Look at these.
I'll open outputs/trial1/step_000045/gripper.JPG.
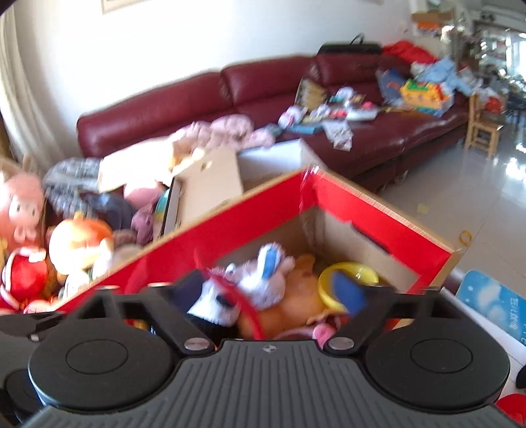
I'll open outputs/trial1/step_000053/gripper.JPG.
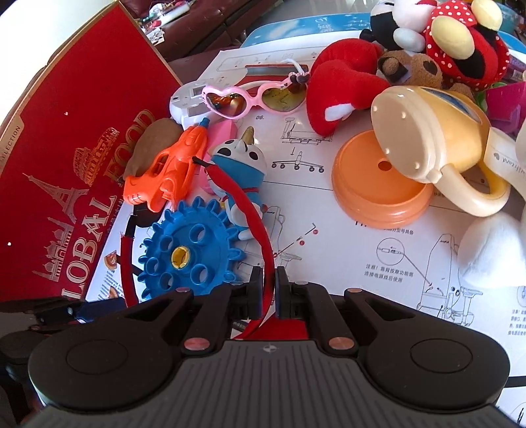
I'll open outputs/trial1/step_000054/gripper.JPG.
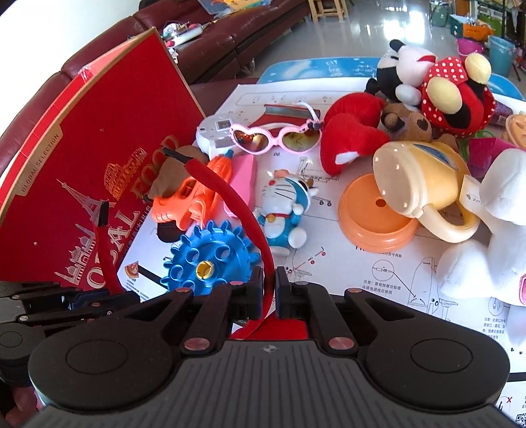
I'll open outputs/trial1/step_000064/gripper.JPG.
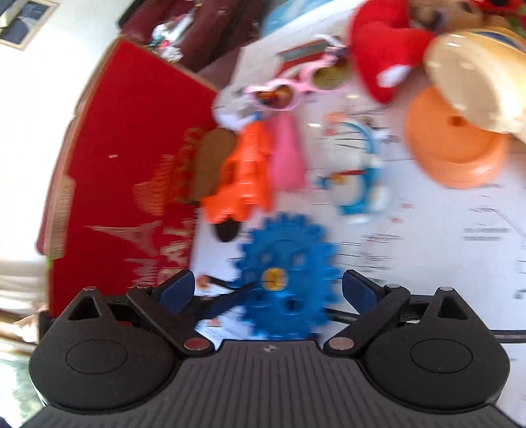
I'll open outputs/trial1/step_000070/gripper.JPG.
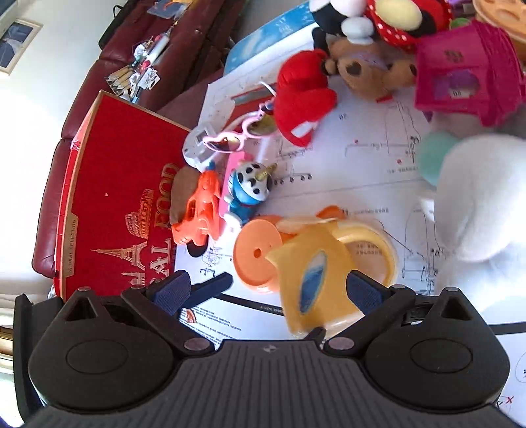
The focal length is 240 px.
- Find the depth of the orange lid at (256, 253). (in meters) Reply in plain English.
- Somewhere near 0.271 m.
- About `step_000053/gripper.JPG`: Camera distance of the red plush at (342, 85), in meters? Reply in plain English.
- 0.171 m or so.
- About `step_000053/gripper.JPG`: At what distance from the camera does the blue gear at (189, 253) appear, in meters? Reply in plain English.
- It's roughly 0.216 m from the lens.
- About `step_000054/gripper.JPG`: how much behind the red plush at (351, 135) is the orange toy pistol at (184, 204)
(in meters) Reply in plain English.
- The orange toy pistol at (184, 204) sits 0.069 m further back.
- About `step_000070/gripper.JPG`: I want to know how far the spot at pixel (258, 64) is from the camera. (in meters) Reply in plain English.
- About 0.389 m.
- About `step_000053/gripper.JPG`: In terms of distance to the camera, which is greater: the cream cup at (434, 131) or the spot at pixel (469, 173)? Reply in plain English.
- The spot at pixel (469, 173) lies farther out.
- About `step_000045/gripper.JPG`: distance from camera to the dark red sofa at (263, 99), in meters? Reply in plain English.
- Estimated at 1.448 m.
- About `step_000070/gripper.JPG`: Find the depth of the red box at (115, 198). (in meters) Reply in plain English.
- 0.333 m, roughly.
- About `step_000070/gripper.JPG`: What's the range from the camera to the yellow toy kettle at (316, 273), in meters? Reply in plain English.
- The camera is 0.186 m from the yellow toy kettle at (316, 273).
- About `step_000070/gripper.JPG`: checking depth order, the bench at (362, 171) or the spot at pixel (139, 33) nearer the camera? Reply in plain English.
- The closer one is the bench at (362, 171).
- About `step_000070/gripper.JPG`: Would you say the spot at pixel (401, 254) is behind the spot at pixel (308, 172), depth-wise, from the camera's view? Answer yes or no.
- no
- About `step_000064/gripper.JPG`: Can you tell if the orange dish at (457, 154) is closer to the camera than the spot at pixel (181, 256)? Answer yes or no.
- yes
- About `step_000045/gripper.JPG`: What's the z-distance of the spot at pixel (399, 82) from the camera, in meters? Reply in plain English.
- I'd say 1.700 m.
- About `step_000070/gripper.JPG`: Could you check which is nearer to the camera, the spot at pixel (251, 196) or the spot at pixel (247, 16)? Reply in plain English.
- It's the spot at pixel (251, 196).
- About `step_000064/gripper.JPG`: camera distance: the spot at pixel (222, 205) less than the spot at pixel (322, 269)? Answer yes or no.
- no
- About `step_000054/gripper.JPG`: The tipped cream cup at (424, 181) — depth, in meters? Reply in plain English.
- The depth is 0.160 m.
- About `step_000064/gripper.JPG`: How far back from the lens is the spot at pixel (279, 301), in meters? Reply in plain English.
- Roughly 0.214 m from the viewpoint.
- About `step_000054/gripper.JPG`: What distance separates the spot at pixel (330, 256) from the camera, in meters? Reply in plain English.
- Approximately 0.238 m.
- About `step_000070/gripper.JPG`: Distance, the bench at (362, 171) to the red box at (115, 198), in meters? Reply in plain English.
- Estimated: 0.353 m.
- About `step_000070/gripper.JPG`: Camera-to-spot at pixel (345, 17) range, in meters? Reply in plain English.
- Somewhere near 0.203 m.
